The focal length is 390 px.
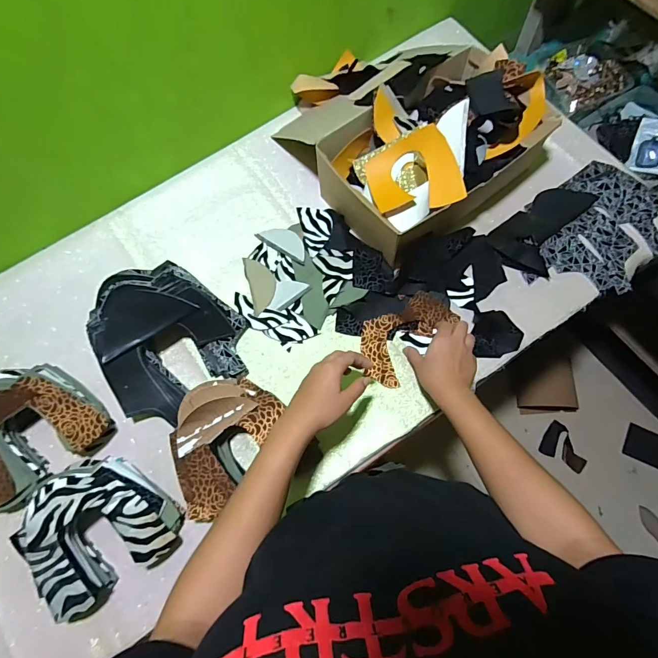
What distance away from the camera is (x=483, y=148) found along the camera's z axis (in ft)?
1.88

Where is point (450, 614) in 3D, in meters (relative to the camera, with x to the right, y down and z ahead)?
(0.057, 0.134, 0.177)

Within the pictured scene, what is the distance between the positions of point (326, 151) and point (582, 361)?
43.52 inches

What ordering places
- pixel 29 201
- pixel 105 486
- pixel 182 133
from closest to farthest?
pixel 105 486 < pixel 29 201 < pixel 182 133

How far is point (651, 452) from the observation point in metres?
1.19

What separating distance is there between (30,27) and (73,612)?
69.5 centimetres

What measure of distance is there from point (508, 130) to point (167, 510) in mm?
714

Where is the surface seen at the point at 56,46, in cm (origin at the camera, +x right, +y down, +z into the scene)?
(-34.5, -35.8, 51.0)

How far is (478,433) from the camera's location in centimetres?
43.0

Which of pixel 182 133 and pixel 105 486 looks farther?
pixel 182 133

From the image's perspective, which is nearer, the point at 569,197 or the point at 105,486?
the point at 105,486

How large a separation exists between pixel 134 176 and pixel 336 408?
555 millimetres

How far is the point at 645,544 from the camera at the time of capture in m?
1.09

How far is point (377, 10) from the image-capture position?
67.6 cm

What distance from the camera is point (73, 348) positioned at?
0.63 metres

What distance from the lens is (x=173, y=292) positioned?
551 millimetres

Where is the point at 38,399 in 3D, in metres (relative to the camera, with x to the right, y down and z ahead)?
(-0.390, 0.095, 0.529)

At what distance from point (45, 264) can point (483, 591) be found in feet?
2.51

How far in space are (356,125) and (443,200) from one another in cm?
18.6

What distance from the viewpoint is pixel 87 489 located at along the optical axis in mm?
472

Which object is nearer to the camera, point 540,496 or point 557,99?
point 540,496

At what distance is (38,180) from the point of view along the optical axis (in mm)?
593

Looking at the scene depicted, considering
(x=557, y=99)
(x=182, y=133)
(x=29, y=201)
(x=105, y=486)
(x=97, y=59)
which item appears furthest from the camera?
(x=557, y=99)
